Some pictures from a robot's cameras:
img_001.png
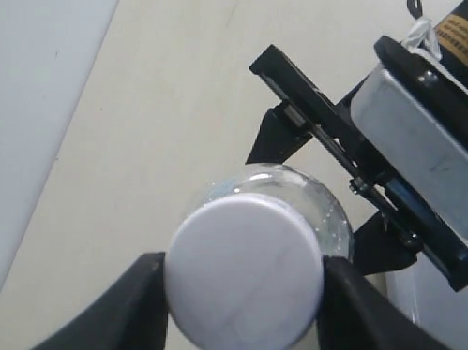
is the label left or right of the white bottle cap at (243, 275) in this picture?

Right

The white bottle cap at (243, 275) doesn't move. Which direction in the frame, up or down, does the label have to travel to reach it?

Down

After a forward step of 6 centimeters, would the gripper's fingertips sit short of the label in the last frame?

Yes

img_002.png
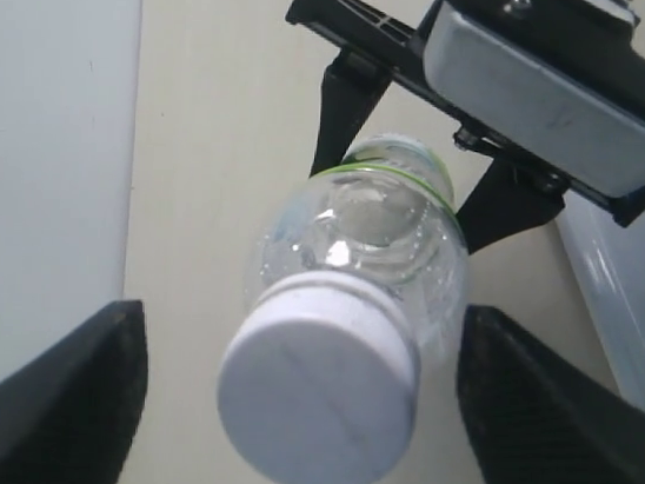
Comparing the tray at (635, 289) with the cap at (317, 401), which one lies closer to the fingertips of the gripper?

The cap

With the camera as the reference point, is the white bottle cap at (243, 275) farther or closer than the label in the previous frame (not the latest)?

Closer

